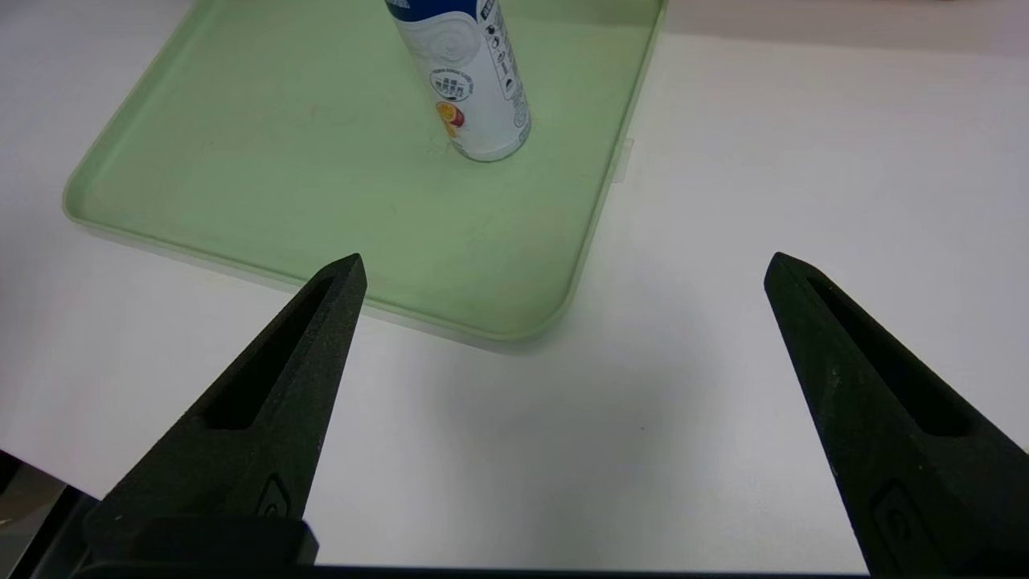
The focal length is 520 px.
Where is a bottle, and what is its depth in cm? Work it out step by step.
Pixel: (470, 71)
Edge pixels: (430, 86), (511, 47)
Size in pixels = sqrt((511 - 430)^2 + (86 - 47)^2) = 90 px
Physical size ≈ 4.4 cm
Depth = focal length * physical size / size in pixels = 520 * 4.4 / 90 = 25.4 cm
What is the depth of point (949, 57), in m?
0.282
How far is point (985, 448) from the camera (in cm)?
6.9
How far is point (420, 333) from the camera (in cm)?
28.3
